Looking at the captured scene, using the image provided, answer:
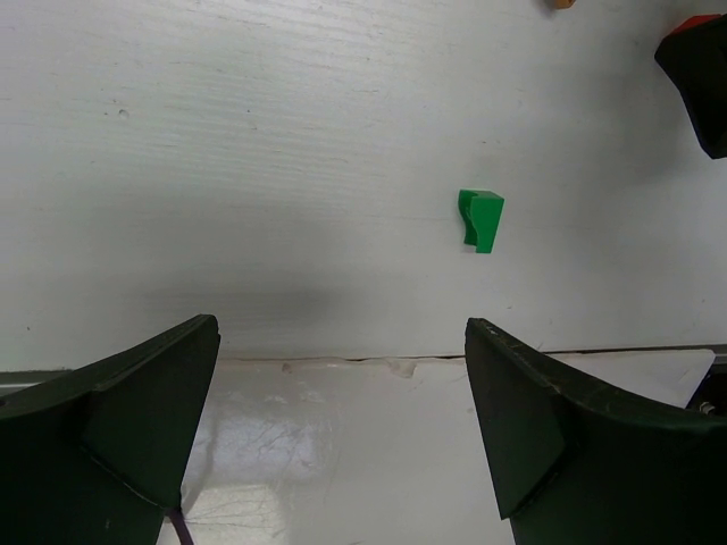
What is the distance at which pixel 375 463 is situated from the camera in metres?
0.317

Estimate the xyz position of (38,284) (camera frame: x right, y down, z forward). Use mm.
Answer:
(-152, 4, 211)

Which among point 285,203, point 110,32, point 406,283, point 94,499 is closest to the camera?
point 94,499

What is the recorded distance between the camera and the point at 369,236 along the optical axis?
24.4 centimetres

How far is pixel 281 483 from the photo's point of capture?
303 mm

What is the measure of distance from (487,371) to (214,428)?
202 mm

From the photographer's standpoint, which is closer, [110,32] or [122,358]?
[122,358]

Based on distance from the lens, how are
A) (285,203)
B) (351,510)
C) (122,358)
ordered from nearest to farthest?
(122,358) → (285,203) → (351,510)

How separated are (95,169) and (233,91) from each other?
7.0 cm

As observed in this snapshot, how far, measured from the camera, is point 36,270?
0.683 feet

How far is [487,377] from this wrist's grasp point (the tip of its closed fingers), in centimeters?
5.1

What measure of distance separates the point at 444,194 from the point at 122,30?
0.547ft

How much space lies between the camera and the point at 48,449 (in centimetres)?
6.9

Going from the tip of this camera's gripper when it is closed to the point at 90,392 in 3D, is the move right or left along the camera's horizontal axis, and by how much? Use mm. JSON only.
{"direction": "left", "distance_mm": 44}

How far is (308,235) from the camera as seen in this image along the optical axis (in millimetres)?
235

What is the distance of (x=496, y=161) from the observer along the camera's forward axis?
243 millimetres

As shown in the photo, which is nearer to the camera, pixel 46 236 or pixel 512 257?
pixel 46 236

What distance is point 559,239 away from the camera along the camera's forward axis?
0.908 feet

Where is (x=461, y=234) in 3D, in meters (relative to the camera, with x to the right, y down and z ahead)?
(0.062, -0.025, 0.258)

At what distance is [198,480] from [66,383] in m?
0.230

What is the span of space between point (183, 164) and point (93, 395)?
0.147 metres

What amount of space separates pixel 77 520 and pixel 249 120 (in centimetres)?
17.0

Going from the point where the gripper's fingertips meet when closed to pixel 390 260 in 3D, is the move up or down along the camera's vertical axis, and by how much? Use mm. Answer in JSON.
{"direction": "up", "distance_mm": 26}

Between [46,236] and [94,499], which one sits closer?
[94,499]

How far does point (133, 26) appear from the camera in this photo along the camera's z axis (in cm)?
17.8

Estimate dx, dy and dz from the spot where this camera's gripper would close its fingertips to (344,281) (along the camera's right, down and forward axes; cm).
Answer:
(0.0, -1.4, 10.2)

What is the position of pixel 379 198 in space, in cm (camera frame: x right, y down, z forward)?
(1.3, -4.2, 23.6)
